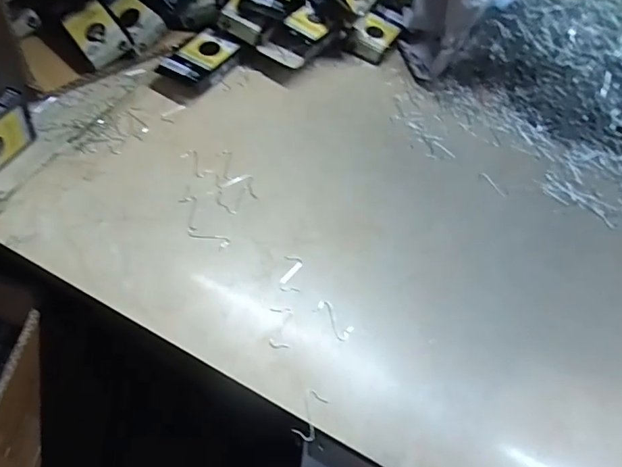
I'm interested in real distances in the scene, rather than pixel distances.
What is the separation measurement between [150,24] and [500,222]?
0.426 meters

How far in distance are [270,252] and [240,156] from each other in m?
0.116

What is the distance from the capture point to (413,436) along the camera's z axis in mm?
348

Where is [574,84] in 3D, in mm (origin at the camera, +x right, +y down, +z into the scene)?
(286, -163, 554)

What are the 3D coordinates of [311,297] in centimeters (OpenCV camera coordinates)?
(-0.1, 5.4, 39.8)

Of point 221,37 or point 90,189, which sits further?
point 221,37

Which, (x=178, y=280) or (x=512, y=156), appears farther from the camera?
(x=512, y=156)

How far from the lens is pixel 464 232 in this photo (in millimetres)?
471

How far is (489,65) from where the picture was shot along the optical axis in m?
0.584

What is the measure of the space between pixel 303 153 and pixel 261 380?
237 millimetres

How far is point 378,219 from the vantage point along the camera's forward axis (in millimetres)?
457

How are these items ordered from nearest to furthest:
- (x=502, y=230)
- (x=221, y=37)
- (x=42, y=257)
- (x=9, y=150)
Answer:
(x=42, y=257)
(x=9, y=150)
(x=502, y=230)
(x=221, y=37)

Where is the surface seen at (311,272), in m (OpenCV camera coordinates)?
(-0.001, 0.034, 0.410)

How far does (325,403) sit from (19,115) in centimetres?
35.9

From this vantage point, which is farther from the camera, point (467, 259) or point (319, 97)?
point (319, 97)

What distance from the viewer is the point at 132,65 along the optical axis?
51.8 centimetres

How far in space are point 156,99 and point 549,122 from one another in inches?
17.56

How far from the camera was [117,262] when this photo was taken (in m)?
0.381

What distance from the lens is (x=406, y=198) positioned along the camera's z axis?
0.477 metres

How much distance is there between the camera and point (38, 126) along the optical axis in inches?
17.61

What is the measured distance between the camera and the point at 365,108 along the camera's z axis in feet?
1.824

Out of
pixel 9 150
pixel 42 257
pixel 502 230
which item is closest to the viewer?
pixel 42 257

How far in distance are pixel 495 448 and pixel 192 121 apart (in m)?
0.398
